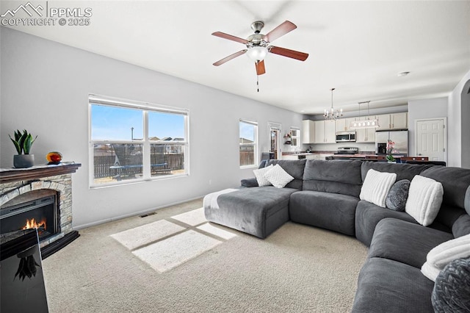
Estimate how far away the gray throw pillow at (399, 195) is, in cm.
229.1
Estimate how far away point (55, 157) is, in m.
2.535
